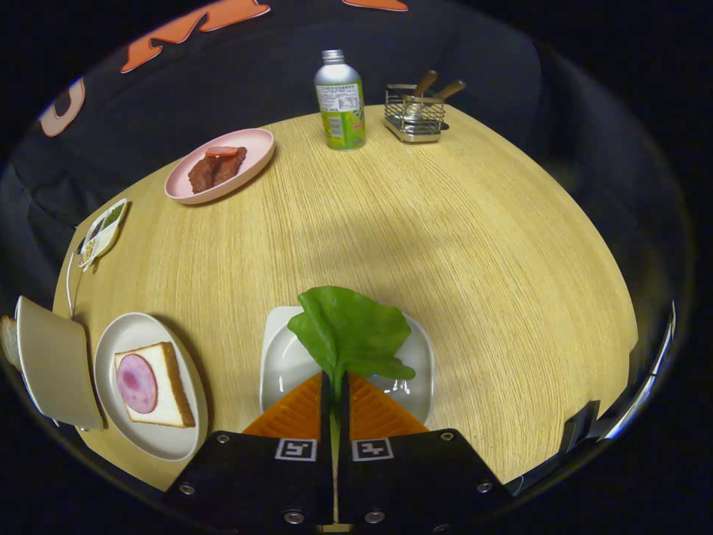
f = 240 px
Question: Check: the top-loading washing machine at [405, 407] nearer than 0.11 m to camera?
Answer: No top-loading washing machine in view, so I can't say.

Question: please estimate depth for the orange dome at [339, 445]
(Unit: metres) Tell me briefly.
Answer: This image doesn't seem to have an orange dome in it.

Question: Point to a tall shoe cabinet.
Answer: There isn't a tall shoe cabinet in this view.

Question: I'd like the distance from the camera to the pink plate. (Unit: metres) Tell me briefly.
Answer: It's about 0.311 m away.

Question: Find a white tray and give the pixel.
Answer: [278, 364]

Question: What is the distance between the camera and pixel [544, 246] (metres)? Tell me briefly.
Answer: Somewhere near 0.221 m.

